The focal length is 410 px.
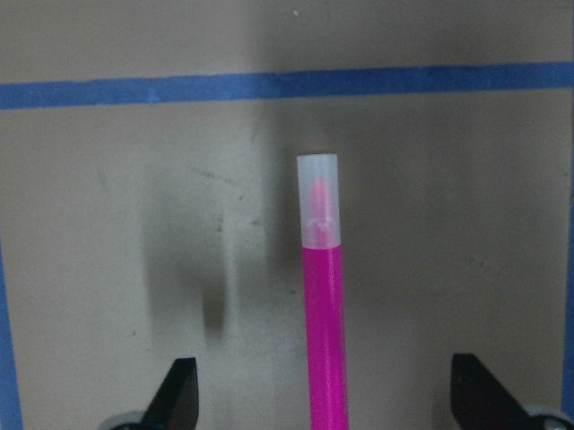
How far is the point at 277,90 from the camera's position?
15.6 cm

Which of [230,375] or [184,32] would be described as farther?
[230,375]

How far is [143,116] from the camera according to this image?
158mm

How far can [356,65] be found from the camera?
154 mm

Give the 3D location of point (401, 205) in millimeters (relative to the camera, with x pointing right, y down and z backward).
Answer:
(43, -3, -161)

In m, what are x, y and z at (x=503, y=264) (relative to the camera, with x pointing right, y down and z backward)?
(0.085, 0.020, -0.165)

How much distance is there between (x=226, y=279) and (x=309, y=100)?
7.8 cm

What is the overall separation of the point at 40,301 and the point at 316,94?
0.449ft

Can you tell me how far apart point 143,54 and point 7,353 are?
0.442ft

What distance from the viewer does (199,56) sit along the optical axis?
15.4 centimetres

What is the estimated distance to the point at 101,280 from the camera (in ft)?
0.544

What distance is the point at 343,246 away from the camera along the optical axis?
0.164 meters

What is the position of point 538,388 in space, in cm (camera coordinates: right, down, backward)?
(10.4, 7.3, -17.3)

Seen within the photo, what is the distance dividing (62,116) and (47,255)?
5.5cm

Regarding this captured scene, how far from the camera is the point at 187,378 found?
133 mm

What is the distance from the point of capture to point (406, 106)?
0.156 meters

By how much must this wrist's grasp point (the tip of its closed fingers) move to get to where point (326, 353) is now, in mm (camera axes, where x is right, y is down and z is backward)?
(2, -3, -6)

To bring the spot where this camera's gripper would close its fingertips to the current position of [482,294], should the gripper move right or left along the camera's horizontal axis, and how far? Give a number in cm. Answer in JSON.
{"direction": "right", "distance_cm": 6.5}

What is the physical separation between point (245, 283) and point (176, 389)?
5.3 cm

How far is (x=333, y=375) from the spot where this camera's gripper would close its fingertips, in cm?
1.2

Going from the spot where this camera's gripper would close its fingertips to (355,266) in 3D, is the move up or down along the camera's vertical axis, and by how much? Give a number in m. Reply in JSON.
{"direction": "up", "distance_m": 0.038}

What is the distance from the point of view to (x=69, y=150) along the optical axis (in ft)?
0.521

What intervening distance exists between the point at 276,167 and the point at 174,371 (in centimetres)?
8.1
